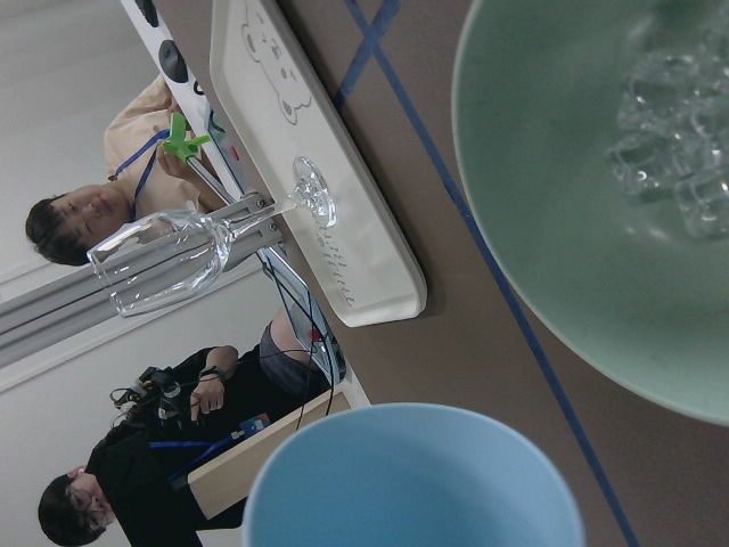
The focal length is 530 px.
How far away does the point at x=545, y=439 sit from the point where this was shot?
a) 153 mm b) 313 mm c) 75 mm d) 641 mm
b

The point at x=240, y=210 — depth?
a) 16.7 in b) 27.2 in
b

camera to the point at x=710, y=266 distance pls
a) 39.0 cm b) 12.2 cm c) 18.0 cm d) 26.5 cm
c

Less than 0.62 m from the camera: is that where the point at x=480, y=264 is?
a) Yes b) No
a

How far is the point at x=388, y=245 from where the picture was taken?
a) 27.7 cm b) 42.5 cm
b

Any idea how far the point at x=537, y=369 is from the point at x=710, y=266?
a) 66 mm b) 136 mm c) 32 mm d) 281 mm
b

